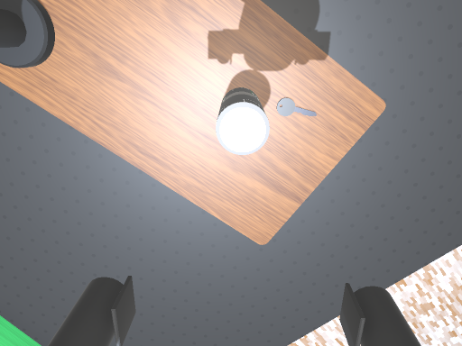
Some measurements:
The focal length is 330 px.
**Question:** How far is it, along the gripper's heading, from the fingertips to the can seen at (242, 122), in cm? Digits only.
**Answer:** 22.7

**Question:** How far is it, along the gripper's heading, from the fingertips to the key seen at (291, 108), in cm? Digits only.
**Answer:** 35.9

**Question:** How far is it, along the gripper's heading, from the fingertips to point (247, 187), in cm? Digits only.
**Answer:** 36.2

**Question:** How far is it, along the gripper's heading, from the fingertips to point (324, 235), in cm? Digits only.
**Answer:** 36.5

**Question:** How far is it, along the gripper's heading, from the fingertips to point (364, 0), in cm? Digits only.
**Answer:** 36.4

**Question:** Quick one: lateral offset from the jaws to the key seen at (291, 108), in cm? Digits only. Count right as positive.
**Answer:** 6.6

